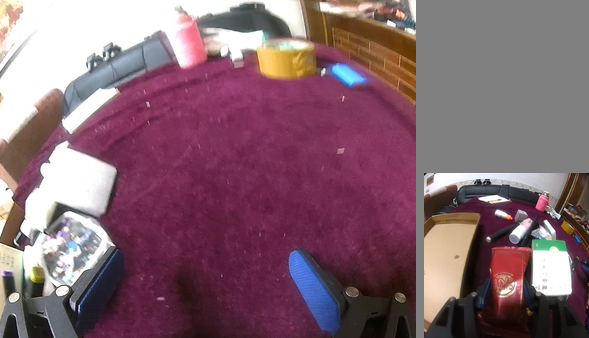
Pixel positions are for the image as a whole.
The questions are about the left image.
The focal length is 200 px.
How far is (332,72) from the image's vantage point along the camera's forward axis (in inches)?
9.81

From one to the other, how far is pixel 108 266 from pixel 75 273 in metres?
0.06

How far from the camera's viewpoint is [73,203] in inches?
6.59

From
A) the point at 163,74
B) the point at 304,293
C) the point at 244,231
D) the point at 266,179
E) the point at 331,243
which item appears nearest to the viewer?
the point at 304,293

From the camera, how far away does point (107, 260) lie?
87mm

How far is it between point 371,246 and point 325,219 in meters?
0.04

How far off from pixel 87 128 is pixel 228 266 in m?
0.43

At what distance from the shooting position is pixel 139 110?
1.121 feet

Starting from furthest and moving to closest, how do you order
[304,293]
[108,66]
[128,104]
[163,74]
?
[108,66], [163,74], [128,104], [304,293]

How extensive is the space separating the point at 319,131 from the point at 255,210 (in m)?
0.11

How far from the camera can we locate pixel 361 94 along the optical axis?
0.654ft

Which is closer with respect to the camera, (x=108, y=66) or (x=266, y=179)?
(x=266, y=179)

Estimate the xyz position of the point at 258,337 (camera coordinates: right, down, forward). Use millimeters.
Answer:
(28, 91, 78)

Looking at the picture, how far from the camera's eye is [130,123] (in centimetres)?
31.3

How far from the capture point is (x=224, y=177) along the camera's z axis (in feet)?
0.55

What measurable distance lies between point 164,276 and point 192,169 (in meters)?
0.10

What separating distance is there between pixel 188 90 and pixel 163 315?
1.067 ft

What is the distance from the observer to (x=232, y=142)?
196 millimetres

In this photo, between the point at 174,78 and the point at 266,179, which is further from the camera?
the point at 174,78

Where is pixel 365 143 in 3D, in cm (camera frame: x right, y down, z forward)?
(14.7, -2.9, 14.5)

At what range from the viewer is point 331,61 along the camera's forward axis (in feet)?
0.93

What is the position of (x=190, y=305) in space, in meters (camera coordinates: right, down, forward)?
(-0.011, 0.083, 0.102)

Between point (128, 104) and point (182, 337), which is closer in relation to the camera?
point (182, 337)
